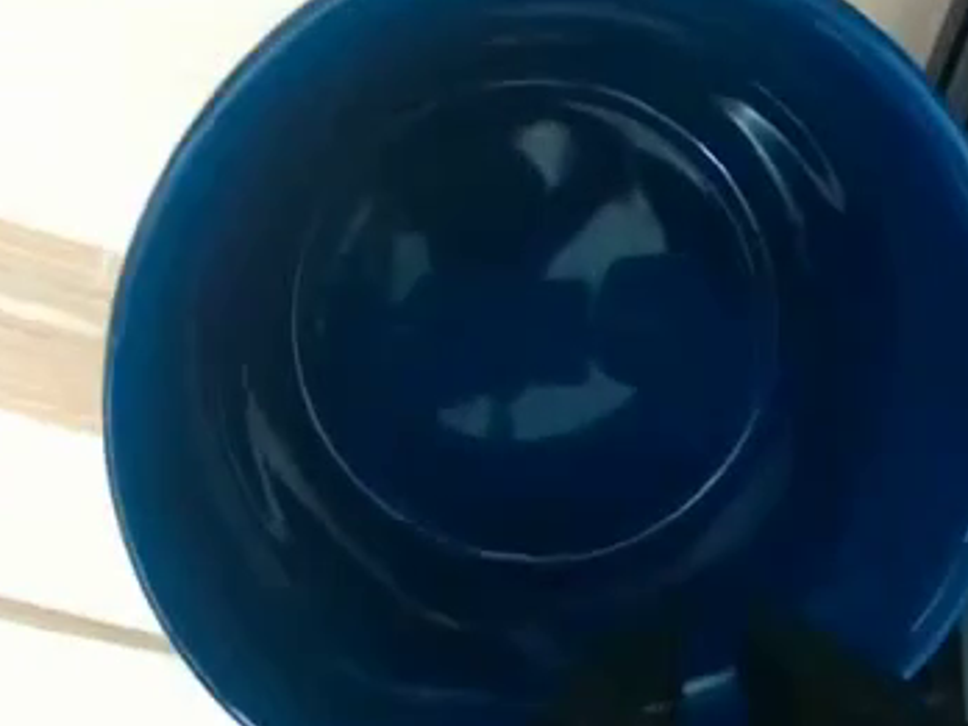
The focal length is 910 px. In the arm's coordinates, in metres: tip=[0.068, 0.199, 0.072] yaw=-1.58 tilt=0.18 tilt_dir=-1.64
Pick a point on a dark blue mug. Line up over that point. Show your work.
Dark blue mug: at (568, 349)
Where the gripper would land: (618, 454)
Gap right in the image: about -0.008 m
Gap up in the image: about 0.018 m
Image right, in the arm's axes = (cos(yaw), sin(yaw)) = (cos(-1.58), sin(-1.58)) = (-0.009, -1.000)
Image up, in the arm's axes = (-sin(yaw), cos(yaw)) = (1.000, -0.009)
Move = gap right * image right + gap up * image up = -0.008 * (-0.009, -1.000) + 0.018 * (1.000, -0.009) = (0.018, 0.008) m
Target = tip + move = (0.068, 0.199) + (0.018, 0.008) = (0.086, 0.207) m
Distance to move = sqrt(0.018^2 + 0.008^2) = 0.01970 m
Lined up to begin with (within 0.02 m)? 0.01970 < 0.02, so yes
